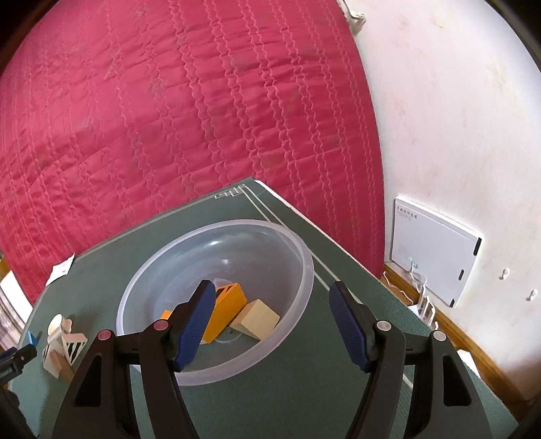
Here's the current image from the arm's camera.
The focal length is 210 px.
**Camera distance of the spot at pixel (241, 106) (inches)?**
19.0 in

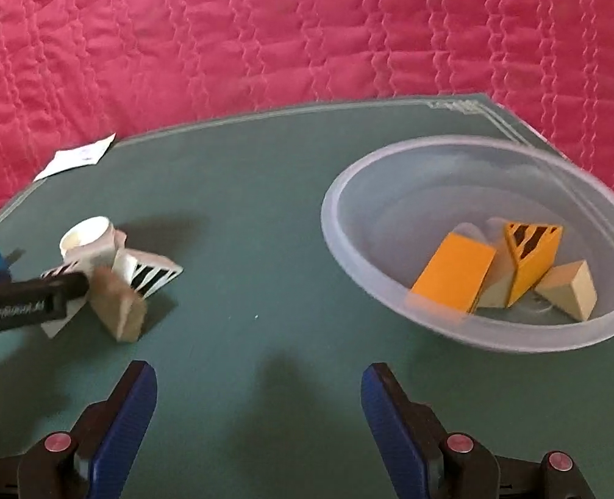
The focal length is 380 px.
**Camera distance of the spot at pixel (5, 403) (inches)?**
6.5 in

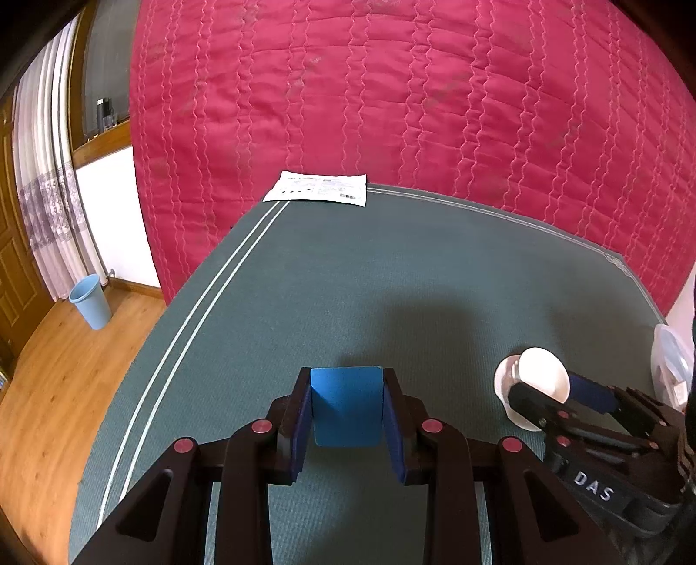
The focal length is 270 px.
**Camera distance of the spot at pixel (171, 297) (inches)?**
26.5 in

